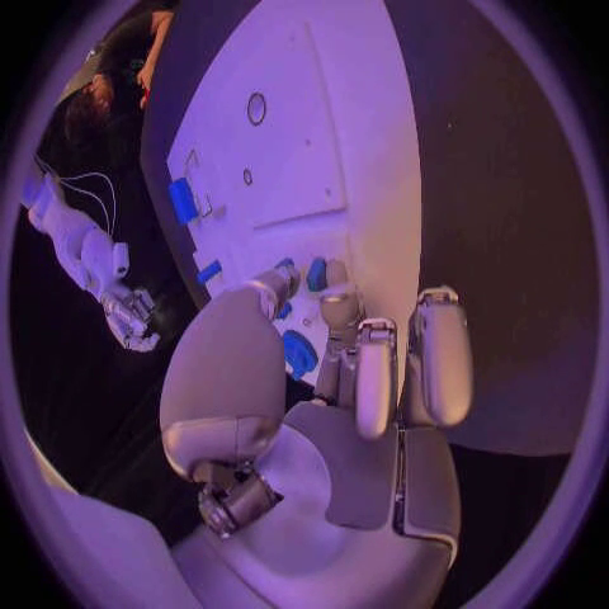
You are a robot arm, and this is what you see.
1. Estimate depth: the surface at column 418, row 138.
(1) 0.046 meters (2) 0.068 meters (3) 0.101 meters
2
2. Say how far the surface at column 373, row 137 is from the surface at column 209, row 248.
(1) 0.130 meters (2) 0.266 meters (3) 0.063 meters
2
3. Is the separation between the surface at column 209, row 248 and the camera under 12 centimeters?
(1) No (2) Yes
1
